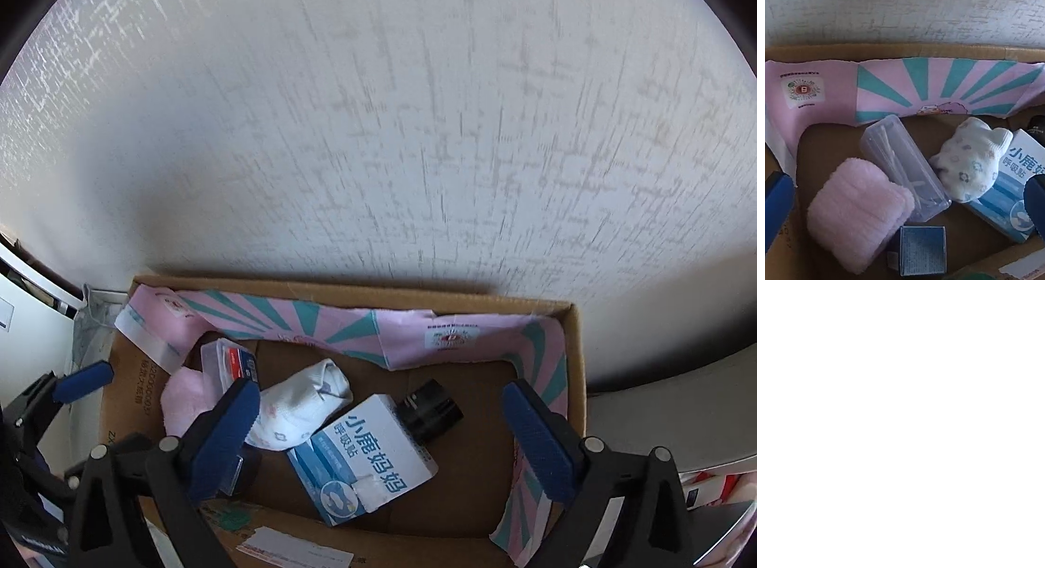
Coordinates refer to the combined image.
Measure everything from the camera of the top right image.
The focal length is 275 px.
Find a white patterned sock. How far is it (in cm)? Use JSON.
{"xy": [972, 163], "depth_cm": 18.2}
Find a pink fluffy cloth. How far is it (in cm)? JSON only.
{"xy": [856, 226], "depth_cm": 15.8}
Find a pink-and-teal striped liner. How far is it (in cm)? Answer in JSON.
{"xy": [945, 93], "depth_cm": 21.3}
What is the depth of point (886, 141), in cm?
19.0
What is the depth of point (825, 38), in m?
0.159
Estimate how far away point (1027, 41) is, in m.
0.203
